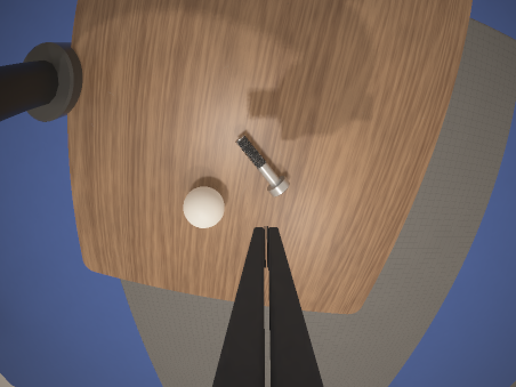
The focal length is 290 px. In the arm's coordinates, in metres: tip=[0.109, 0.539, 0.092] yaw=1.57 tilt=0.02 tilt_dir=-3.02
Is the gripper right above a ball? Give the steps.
Ball: pixel (203, 207)
Where the gripper would land: (265, 165)
Error right in the picture: about -0.059 m
Error up in the picture: about -0.033 m
Picture right, in the arm's axes = (cos(yaw), sin(yaw)) = (cos(1.57), sin(1.57)) = (0.001, 1.000)
Picture up, in the arm's axes = (-sin(yaw), cos(yaw)) = (-1.000, 0.001)
Move = error right * picture right + error up * picture up = -0.059 * (0.001, 1.000) + (-0.033) * (-1.000, 0.001) = (0.033, -0.059) m
New position = tip + move = (0.109, 0.539) + (0.033, -0.059) = (0.142, 0.480) m
Distance to move = sqrt(0.033^2 + (-0.059)^2) = 0.068 m
Lined up (within 0.02 m)? 0.068 >= 0.02, so no
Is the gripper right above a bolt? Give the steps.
Bolt: pixel (264, 168)
Where the gripper would land: (265, 165)
Error right in the picture: about -0.002 m
Error up in the picture: about -0.003 m
Picture right, in the arm's axes = (cos(yaw), sin(yaw)) = (cos(1.57), sin(1.57)) = (0.001, 1.000)
Picture up, in the arm's axes = (-sin(yaw), cos(yaw)) = (-1.000, 0.001)
Move = error right * picture right + error up * picture up = -0.002 * (0.001, 1.000) + (-0.003) * (-1.000, 0.001) = (0.003, -0.002) m
New position = tip + move = (0.109, 0.539) + (0.003, -0.002) = (0.112, 0.537) m
Distance to move = sqrt(0.003^2 + (-0.002)^2) = 0.004 m
Lined up (within 0.02 m)? 0.004 < 0.02, so yes
